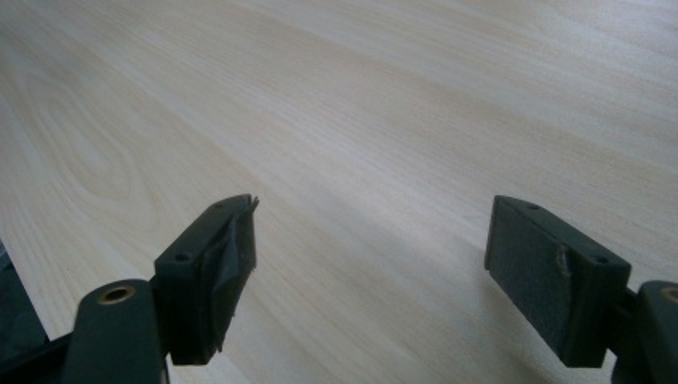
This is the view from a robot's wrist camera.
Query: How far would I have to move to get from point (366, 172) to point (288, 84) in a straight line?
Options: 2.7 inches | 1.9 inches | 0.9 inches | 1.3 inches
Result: 2.7 inches
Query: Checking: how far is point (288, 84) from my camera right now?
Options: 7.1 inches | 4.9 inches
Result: 7.1 inches
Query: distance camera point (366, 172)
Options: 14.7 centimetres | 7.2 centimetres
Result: 14.7 centimetres
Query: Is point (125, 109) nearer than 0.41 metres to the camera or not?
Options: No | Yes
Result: Yes
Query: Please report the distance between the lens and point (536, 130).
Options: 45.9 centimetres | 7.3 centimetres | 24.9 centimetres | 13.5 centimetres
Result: 13.5 centimetres
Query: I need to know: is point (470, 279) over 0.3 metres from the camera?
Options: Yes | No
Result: No
